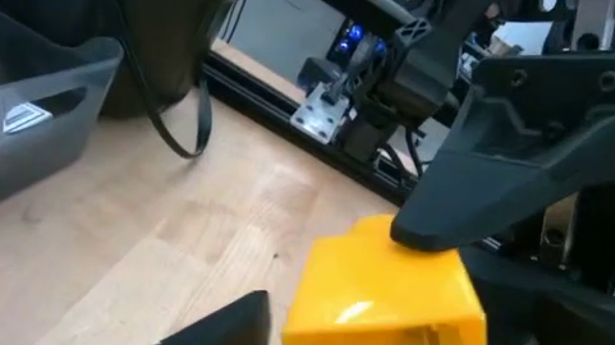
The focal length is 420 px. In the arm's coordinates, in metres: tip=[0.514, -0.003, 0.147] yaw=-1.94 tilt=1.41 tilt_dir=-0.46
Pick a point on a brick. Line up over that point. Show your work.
Brick: at (389, 334)
Where the gripper would land: (398, 302)
Gap right in the picture: about -0.017 m
Gap up in the picture: about -0.036 m
Picture right, in the arm's axes = (cos(yaw), sin(yaw)) = (cos(-1.94), sin(-1.94)) = (-0.361, -0.933)
Picture up, in the arm's axes = (-sin(yaw), cos(yaw)) = (0.933, -0.361)
Move = gap right * picture right + gap up * picture up = -0.017 * (-0.361, -0.933) + (-0.036) * (0.933, -0.361) = (-0.027, 0.029) m
Goal = tip + move = (0.514, -0.003) + (-0.027, 0.029) = (0.487, 0.026) m
Length of the move = sqrt((-0.027)^2 + 0.029^2) = 0.040 m
Already lined up (within 0.02 m)? 0.040 >= 0.02, so no
